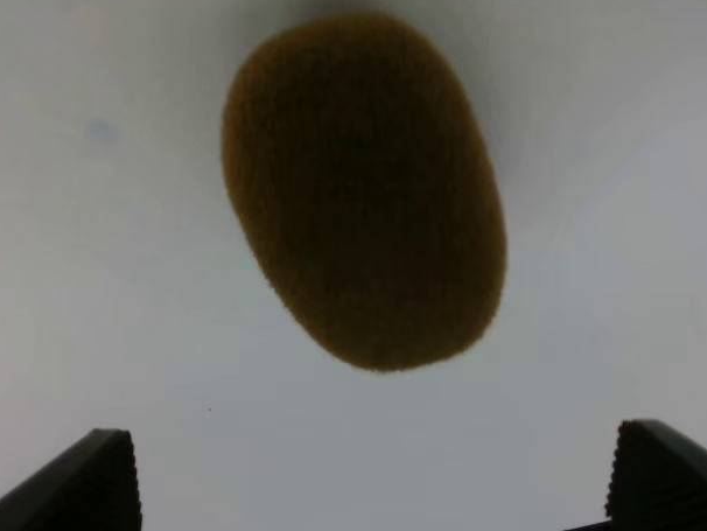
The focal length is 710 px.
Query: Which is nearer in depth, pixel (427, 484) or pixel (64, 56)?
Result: Pixel (64, 56).
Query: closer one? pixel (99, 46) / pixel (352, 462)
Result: Pixel (99, 46).
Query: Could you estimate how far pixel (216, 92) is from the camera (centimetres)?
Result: 16.1 cm.
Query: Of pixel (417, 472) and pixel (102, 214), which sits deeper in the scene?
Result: Pixel (417, 472).
